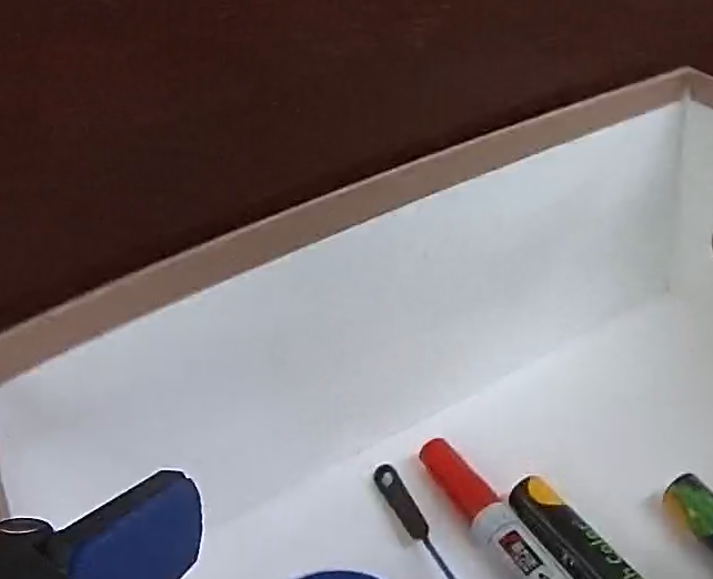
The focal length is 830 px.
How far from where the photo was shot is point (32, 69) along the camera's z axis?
0.712ft

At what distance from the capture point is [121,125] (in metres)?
0.238

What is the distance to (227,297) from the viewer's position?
0.270m

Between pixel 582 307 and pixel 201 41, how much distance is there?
215 millimetres

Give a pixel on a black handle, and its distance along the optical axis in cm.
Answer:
[432, 556], 29.7 cm

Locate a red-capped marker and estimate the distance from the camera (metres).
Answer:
(498,544), 0.285 metres

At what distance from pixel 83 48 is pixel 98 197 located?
4.6 centimetres

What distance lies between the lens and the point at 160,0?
8.91 inches

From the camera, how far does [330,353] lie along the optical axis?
1.002 feet

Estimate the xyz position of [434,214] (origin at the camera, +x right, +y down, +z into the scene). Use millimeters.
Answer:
(28, -27, 299)

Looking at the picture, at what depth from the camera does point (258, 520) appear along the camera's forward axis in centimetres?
31.9

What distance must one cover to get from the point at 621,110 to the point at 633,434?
0.136 meters

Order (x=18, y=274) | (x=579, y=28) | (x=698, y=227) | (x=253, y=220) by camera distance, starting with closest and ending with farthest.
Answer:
(x=18, y=274)
(x=253, y=220)
(x=579, y=28)
(x=698, y=227)

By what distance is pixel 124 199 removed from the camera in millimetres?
249

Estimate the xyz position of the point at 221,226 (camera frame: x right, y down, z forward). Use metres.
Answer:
(-0.044, -0.020, 0.269)

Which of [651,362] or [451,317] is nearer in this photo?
[451,317]

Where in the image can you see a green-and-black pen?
(693,501)

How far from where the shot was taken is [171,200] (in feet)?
0.842

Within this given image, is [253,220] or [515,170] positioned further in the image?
[515,170]

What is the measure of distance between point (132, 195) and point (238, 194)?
0.117 feet

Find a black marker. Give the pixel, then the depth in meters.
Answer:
[609, 577], 0.260 meters
